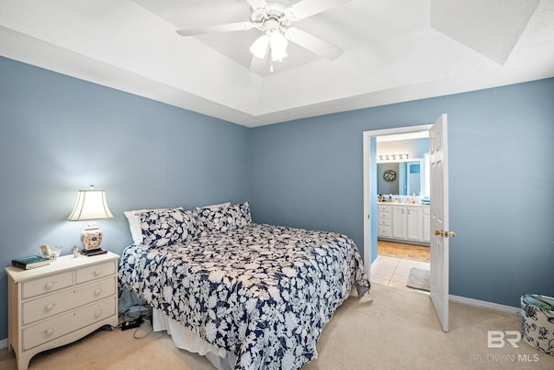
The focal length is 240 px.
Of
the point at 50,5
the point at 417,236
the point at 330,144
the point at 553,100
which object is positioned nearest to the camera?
the point at 50,5

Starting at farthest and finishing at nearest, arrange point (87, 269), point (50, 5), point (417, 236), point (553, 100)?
point (417, 236) > point (553, 100) > point (87, 269) > point (50, 5)

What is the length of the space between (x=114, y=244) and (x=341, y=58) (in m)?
3.25

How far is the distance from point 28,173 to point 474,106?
4452mm

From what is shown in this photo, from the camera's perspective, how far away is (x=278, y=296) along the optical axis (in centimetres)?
161

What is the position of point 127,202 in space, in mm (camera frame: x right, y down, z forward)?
(-1706, 199, 2714)

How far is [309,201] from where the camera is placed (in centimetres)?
382

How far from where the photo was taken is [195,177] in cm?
349

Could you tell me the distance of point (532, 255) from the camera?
2502 millimetres

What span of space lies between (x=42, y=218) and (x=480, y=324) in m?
4.19

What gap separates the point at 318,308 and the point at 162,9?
9.48ft

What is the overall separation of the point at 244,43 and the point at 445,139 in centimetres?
221

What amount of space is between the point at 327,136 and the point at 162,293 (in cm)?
288

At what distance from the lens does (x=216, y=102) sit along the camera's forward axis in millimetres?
3058

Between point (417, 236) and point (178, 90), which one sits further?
point (417, 236)

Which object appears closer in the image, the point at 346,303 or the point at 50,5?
the point at 50,5

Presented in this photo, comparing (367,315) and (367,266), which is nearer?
(367,315)

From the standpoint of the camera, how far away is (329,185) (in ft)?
11.9

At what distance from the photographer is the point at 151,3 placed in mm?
2015

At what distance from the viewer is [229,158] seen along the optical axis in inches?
160

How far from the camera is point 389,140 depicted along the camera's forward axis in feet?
18.3

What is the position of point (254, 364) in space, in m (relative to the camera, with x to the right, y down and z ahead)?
(-0.13, 1.04, 1.40)

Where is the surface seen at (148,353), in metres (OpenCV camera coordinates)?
(-1.03, 1.36, 1.91)
